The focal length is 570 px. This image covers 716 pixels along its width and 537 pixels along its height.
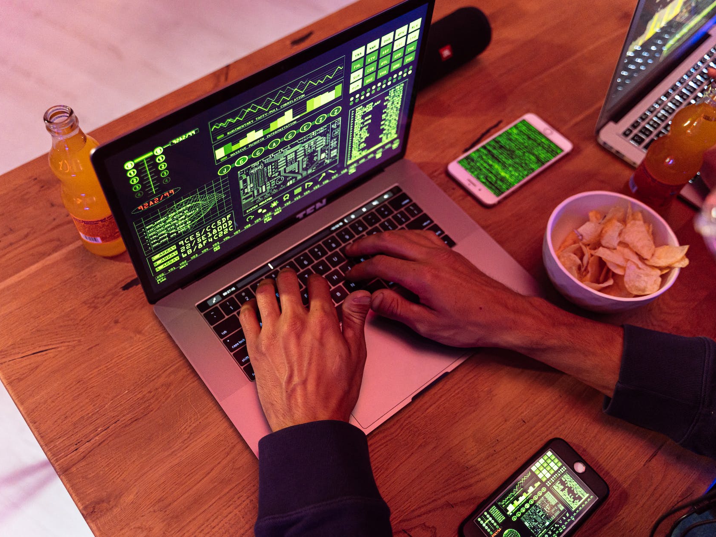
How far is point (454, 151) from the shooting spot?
3.66 feet

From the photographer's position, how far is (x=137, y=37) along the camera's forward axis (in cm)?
211

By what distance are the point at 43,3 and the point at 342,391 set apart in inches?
85.4

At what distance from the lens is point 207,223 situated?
2.72ft

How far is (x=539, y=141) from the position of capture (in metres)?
1.14

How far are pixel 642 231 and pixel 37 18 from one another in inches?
87.9

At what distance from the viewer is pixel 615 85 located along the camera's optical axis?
3.42 feet

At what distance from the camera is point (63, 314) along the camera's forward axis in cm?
88

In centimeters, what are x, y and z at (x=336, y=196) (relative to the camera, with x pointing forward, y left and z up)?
(100, 4, 13)

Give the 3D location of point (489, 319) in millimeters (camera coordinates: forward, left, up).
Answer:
(864, -198, -77)

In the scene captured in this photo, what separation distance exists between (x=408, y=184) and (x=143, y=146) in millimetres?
514

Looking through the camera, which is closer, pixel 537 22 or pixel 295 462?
pixel 295 462

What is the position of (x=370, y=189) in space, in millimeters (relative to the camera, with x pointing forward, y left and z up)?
(1014, -22, 142)

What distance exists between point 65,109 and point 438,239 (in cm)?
59

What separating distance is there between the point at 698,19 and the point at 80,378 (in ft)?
4.35

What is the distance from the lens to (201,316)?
0.87m

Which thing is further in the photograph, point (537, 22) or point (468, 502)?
point (537, 22)

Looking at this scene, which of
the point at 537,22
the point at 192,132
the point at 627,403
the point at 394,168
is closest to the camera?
the point at 192,132

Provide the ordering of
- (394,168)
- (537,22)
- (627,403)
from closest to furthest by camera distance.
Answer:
(627,403)
(394,168)
(537,22)

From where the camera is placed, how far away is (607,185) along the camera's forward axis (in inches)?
43.4

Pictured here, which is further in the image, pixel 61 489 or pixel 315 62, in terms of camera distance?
pixel 61 489

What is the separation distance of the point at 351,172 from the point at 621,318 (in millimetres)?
512

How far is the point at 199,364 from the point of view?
2.75 feet
